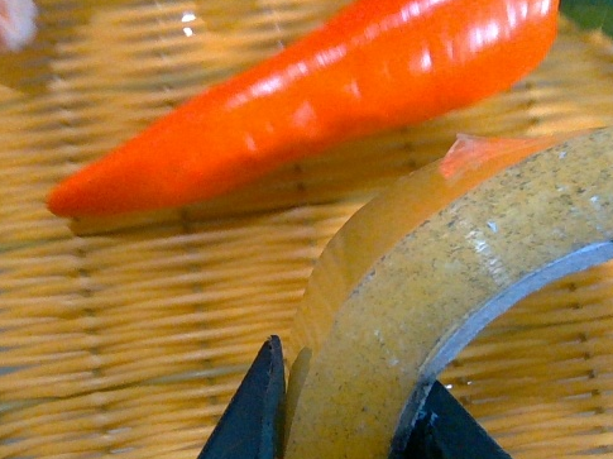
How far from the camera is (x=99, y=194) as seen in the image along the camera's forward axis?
13.4cm

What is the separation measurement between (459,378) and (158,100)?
123mm

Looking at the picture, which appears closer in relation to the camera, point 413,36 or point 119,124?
point 413,36

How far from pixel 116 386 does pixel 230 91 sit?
8.9 centimetres

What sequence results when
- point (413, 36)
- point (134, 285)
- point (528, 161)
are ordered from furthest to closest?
point (134, 285) → point (413, 36) → point (528, 161)

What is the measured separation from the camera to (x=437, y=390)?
3.21 inches

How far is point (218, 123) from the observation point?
130 millimetres

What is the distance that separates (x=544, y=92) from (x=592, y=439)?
0.105 metres

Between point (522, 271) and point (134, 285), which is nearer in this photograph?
point (522, 271)

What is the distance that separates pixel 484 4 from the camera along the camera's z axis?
124 mm

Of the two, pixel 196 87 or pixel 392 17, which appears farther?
pixel 196 87

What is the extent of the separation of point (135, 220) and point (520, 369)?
123 millimetres

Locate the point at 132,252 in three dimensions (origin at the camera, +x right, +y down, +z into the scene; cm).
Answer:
(-5.2, 0.7, 14.7)

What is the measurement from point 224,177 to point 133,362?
0.061 metres

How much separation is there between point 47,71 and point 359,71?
9.5 centimetres

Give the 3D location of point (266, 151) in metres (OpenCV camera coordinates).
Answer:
(-0.011, -0.020, 0.133)

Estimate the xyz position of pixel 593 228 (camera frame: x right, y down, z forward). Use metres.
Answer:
(0.040, 0.000, 0.071)

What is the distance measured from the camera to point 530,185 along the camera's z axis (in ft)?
0.232

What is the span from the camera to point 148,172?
0.131m

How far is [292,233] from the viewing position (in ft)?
0.496

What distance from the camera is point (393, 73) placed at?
0.419ft

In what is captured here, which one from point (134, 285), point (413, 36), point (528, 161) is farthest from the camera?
point (134, 285)

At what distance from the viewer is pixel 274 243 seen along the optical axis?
5.94 inches
